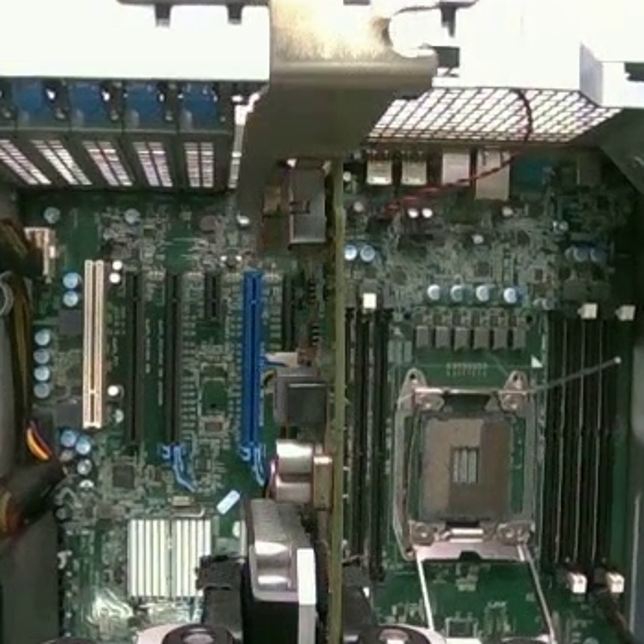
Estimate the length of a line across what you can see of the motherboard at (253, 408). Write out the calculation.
True size ≈ 31.6 cm
Edge pixels: (34, 408), (622, 408)
Size in pixels = 622 - 34 = 588 px
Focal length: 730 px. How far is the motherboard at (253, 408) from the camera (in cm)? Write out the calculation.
Depth = focal length · true size / size in pixels = 730 · 31.6 / 588 = 39.2 cm
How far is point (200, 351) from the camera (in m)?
0.39
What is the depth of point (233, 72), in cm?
23.4
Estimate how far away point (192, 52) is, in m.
0.23
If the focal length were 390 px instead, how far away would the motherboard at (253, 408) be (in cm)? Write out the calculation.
Depth = focal length · true size / size in pixels = 390 · 31.6 / 588 = 21.0 cm
